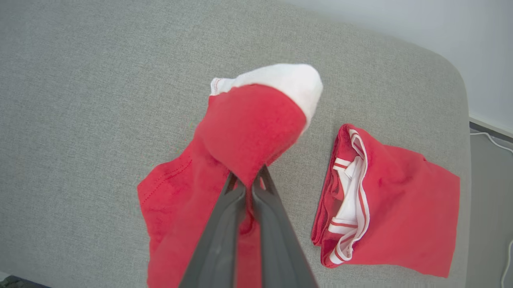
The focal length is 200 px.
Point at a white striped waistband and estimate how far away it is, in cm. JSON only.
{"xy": [362, 205], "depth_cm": 22.9}
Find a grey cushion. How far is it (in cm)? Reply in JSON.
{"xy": [100, 100], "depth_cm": 23.6}
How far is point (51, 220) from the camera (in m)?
0.219
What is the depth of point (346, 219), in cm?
23.4
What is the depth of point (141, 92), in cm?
24.4
